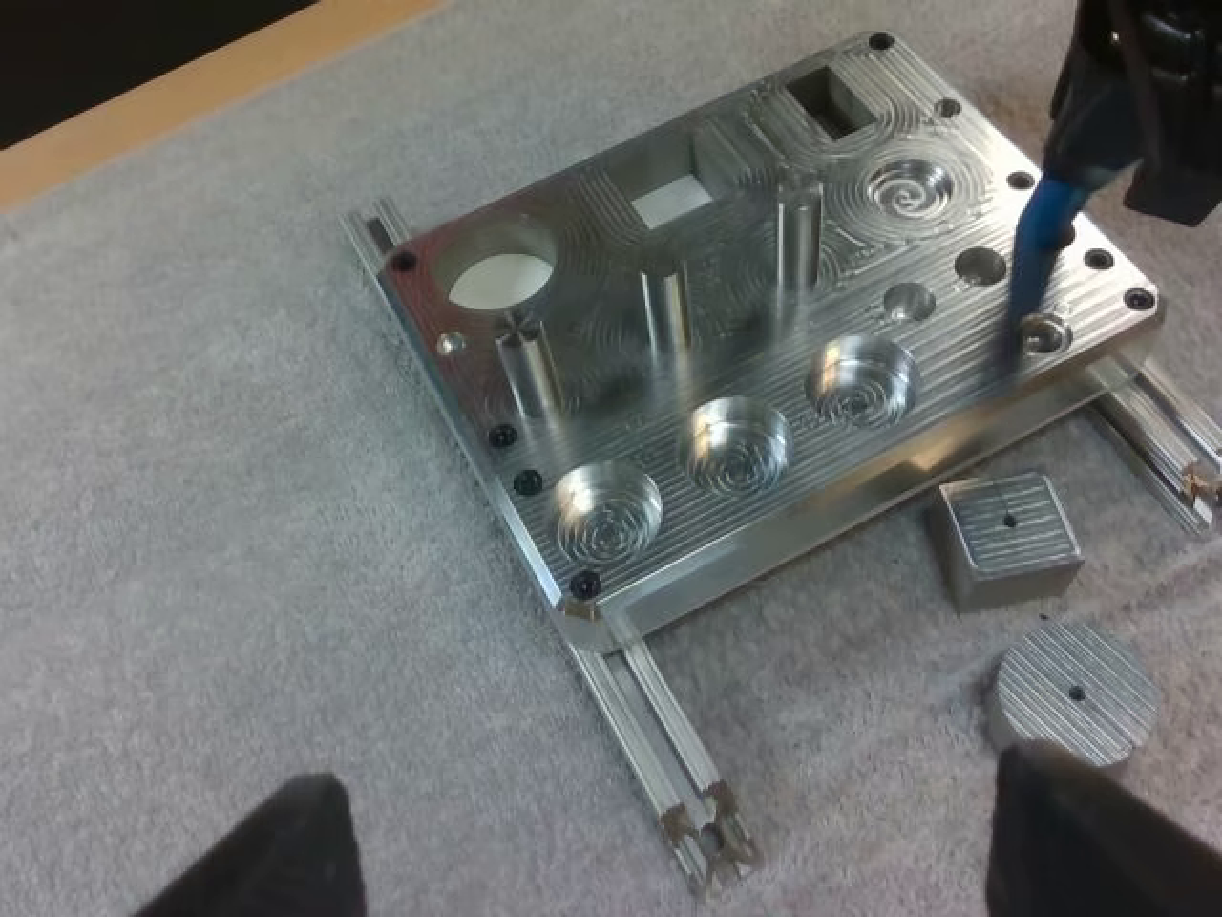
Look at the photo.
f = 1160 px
- Can you estimate how wide the small metal block at pixel column 1003, row 535 actually is in cm? Round it. Write numbers in words.
- five centimetres
- What's the depth of the small metal block at pixel column 1003, row 535 in this frame in cm? Round it. Write numbers in words.
- forty-one centimetres
